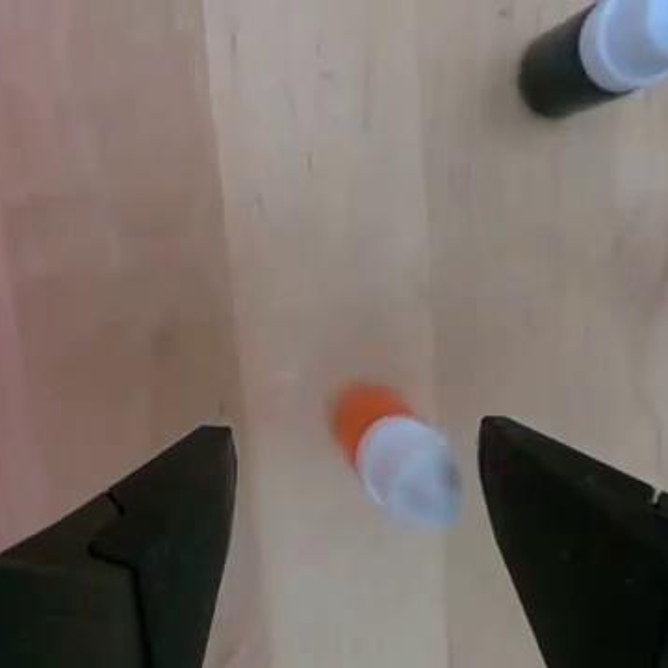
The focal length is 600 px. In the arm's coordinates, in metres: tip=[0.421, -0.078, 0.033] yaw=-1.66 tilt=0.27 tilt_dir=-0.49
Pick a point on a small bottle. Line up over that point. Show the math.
Small bottle: pixel (399, 453)
Where the gripper would land: (323, 394)
Error right in the picture ~ 0.009 m
Error up in the picture ~ -0.004 m
Picture right, in the arm's axes = (cos(yaw), sin(yaw)) = (cos(-1.66), sin(-1.66)) = (-0.089, -0.996)
Picture up, in the arm's axes = (-sin(yaw), cos(yaw)) = (0.996, -0.089)
Move = error right * picture right + error up * picture up = 0.009 * (-0.089, -0.996) + (-0.004) * (0.996, -0.089) = (-0.005, -0.009) m
Goal = tip + move = (0.421, -0.078) + (-0.005, -0.009) = (0.416, -0.087) m
Length of the move = sqrt((-0.005)**2 + (-0.009)**2) = 0.010 m
Already lined up (within 0.02 m)? 0.010 < 0.02, so yes
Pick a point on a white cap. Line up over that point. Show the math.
White cap: pixel (642, 36)
Where the gripper would land: (323, 394)
Error right in the picture ~ 0.050 m
Error up in the picture ~ 0.070 m
Picture right, in the arm's axes = (cos(yaw), sin(yaw)) = (cos(-1.66), sin(-1.66)) = (-0.089, -0.996)
Picture up, in the arm's axes = (-sin(yaw), cos(yaw)) = (0.996, -0.089)
Move = error right * picture right + error up * picture up = 0.050 * (-0.089, -0.996) + 0.070 * (0.996, -0.089) = (0.065, -0.056) m
Goal = tip + move = (0.421, -0.078) + (0.065, -0.056) = (0.486, -0.134) m
Length of the move = sqrt(0.065**2 + (-0.056)**2) = 0.086 m
Already lined up (within 0.02 m)? 0.086 >= 0.02, so no
